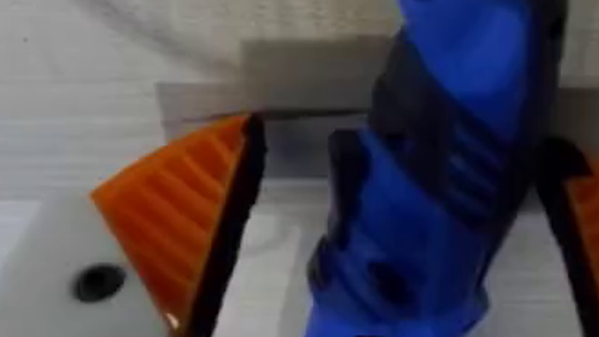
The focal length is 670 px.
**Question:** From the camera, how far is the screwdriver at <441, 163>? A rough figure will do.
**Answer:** Roughly 6 in.

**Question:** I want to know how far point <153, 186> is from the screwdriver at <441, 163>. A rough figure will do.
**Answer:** Roughly 3 in.

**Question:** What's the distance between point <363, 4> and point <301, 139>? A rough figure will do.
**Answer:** Roughly 2 in.

